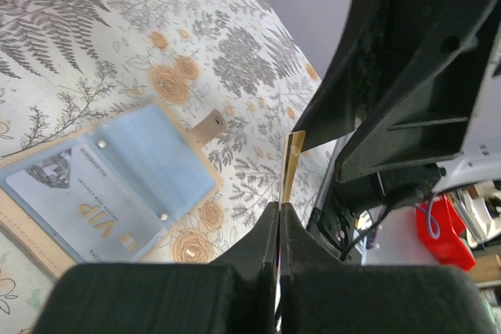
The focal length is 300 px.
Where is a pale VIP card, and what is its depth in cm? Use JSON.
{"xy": [78, 202], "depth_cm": 20.4}
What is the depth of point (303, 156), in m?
0.45
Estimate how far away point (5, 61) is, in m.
0.20
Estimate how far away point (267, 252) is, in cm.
8.4
